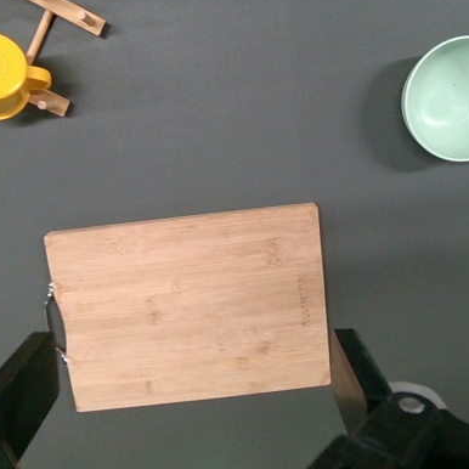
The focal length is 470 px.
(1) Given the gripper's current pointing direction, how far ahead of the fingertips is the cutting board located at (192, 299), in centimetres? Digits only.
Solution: 40.7
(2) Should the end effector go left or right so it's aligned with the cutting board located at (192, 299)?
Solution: left
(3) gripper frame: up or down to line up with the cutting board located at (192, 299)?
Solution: down
